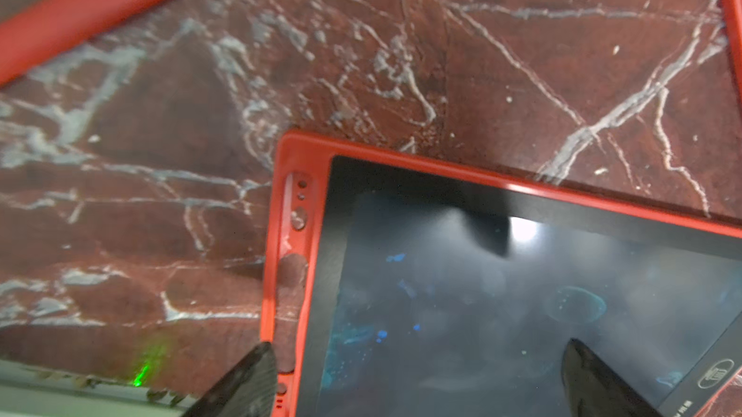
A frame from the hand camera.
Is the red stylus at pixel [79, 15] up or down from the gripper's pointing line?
up
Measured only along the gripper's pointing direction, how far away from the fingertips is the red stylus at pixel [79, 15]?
1.7 centimeters
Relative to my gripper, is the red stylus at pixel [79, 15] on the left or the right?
left
